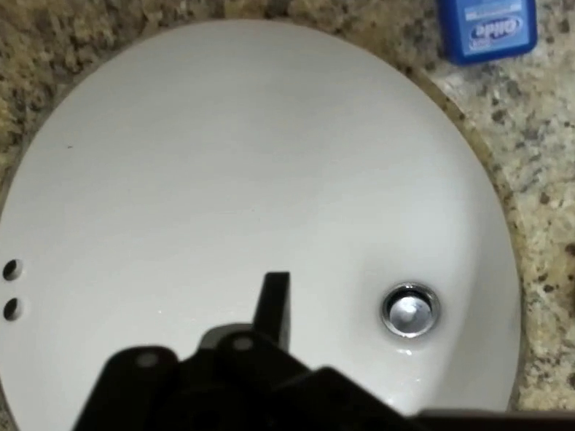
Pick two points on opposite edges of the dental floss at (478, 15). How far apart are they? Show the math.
Actual size ≈ 4.3 cm
Edge pixels: (439, 17), (535, 13)
Apparent size = √((535 - 439)² + (17 - 13)²) = 96 px
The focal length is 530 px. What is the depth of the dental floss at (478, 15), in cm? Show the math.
Distance = focal length · actual size / apparent size = 530 · 4.3 / 96 = 23.7 cm
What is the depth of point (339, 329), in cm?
46.9
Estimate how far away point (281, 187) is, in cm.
37.3
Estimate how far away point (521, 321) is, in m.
0.318
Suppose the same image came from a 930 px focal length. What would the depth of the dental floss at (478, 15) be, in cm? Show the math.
Distance = focal length · actual size / apparent size = 930 · 4.3 / 96 = 41.7 cm
